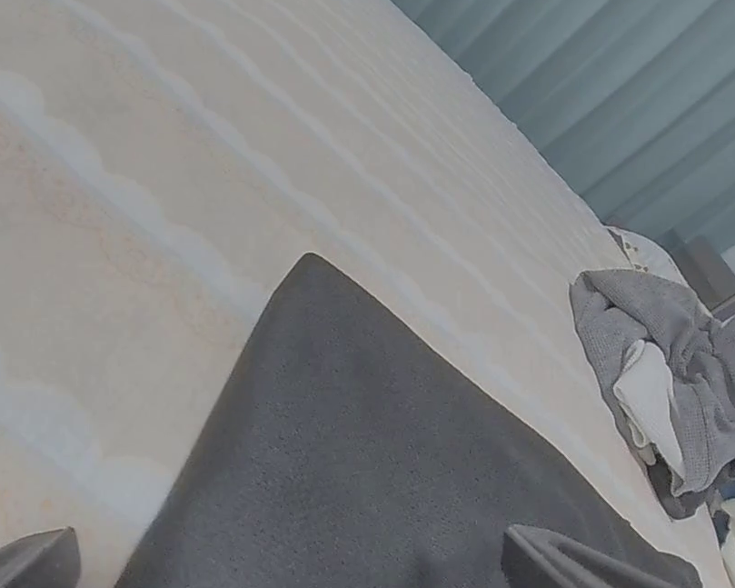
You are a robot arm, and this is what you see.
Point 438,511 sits 13 cm from the camera.
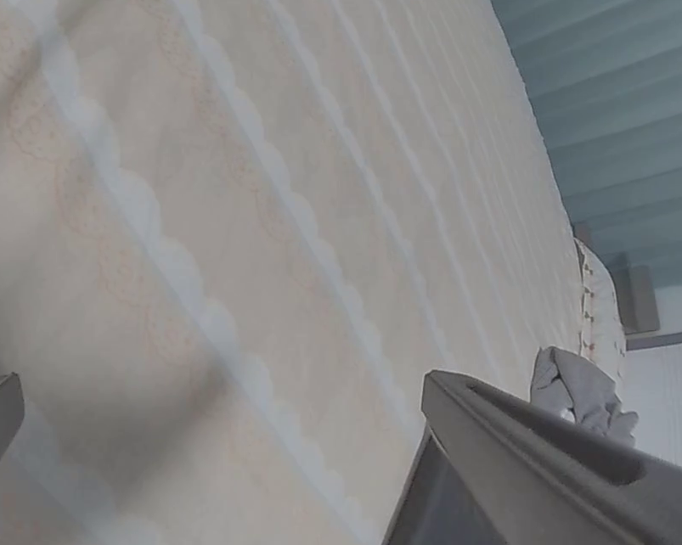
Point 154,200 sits 15 cm from the camera.
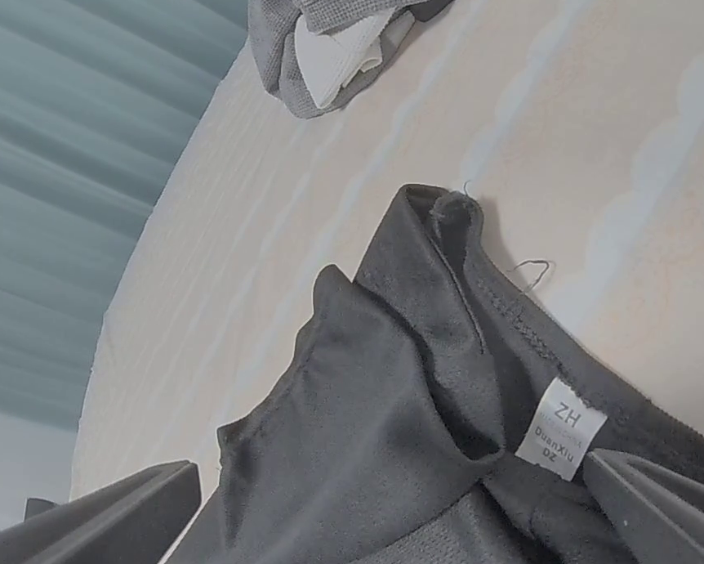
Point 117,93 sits 131 cm from the camera.
